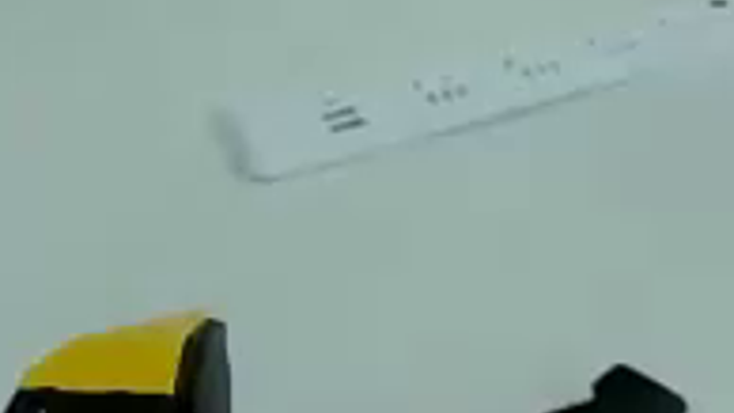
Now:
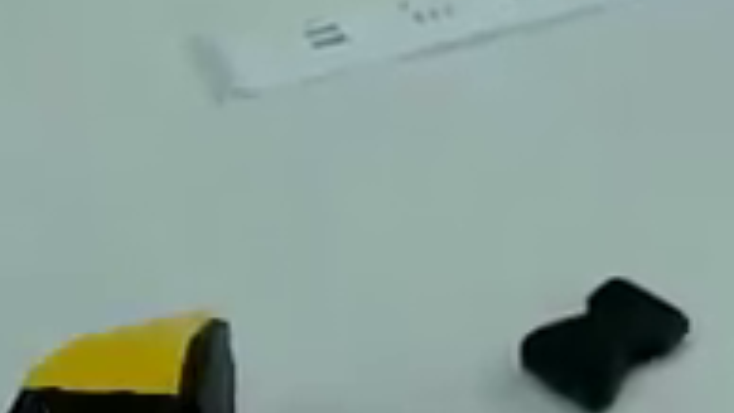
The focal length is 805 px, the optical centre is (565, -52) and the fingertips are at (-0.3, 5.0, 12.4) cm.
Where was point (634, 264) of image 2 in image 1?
[638, 352]
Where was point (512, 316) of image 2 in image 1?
[521, 404]
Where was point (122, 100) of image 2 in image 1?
[145, 178]
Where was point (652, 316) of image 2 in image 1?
[654, 399]
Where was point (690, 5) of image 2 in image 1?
[695, 80]
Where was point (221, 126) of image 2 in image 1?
[238, 206]
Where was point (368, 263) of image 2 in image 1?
[385, 347]
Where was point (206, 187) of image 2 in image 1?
[228, 269]
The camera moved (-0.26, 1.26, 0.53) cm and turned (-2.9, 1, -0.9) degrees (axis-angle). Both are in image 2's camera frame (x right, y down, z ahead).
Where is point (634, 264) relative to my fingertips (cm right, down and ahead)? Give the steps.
In image 1: (638, 352)
Lens distortion: too large to triangulate
Depth ≈ 16.7 cm
Right of the camera ≈ 1.5 cm
Down from the camera ≈ 6.9 cm
Offset = (right, down, depth) − fingertips = (1.5, 6.9, 16.7) − (-0.3, 5.0, 12.4) = (1.8, 1.9, 4.3) cm
Would the fingertips close on that exact spot? no
